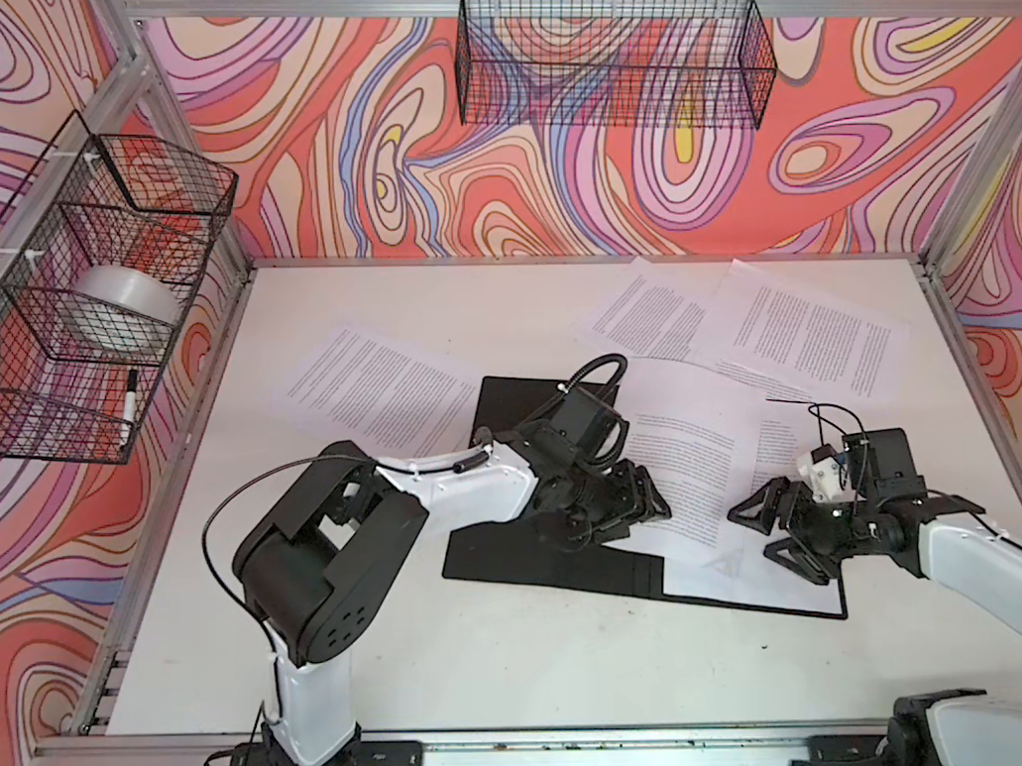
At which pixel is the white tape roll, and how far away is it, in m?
(115, 312), 0.713 m
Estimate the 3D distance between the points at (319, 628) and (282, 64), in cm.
80.7
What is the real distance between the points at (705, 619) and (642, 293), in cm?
52.5
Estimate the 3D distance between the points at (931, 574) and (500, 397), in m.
0.600
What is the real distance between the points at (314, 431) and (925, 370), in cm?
91.0
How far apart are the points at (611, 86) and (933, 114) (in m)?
0.489
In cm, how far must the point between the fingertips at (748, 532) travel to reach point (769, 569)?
5.0
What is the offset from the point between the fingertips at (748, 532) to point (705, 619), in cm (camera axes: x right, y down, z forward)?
-5.9, 9.7, -2.6
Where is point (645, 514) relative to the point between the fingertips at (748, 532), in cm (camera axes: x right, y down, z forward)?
-13.6, -4.2, -8.0
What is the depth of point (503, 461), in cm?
65.4
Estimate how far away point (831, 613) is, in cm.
85.1
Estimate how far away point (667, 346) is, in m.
1.124
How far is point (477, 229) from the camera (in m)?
1.239
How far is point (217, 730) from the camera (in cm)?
78.1
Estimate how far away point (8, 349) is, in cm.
70.0
